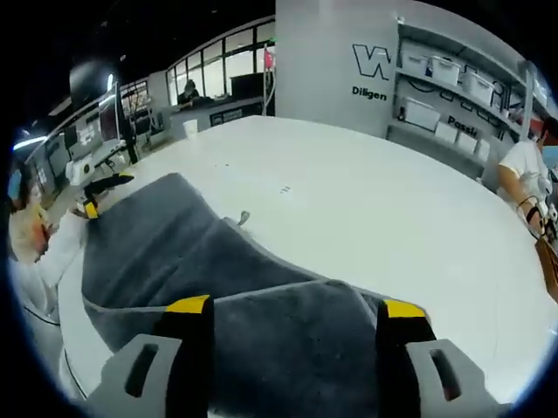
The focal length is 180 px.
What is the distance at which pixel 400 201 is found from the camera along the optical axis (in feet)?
1.101

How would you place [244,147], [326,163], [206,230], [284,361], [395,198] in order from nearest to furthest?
[284,361] → [206,230] → [395,198] → [326,163] → [244,147]

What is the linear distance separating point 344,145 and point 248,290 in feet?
1.864

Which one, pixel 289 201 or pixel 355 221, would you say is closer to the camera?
pixel 355 221

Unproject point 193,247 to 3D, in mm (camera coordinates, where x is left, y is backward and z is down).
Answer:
(129, -251, 56)

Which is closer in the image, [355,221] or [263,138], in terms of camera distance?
[355,221]

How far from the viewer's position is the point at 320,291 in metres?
0.194

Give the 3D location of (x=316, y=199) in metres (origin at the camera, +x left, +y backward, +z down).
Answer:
(-0.071, -0.345, -0.018)

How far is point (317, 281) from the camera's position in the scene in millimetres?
205

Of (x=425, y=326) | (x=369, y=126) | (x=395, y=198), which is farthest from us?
(x=369, y=126)

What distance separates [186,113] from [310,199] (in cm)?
262.6

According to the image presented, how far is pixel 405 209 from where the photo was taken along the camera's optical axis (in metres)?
0.315

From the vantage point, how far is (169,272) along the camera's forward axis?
21.4cm

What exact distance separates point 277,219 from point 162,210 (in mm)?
240

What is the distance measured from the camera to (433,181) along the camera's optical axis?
1.336 feet

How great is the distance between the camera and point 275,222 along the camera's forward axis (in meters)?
0.299

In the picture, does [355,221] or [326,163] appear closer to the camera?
[355,221]

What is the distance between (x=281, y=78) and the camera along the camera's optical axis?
2.258m

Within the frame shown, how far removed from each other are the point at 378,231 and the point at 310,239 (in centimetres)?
11.8

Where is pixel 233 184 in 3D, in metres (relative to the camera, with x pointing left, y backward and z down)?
(0.101, -0.401, -0.055)

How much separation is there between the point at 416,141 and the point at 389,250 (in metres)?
2.228

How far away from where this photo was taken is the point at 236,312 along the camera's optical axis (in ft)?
0.578

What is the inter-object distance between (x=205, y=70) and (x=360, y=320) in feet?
18.578
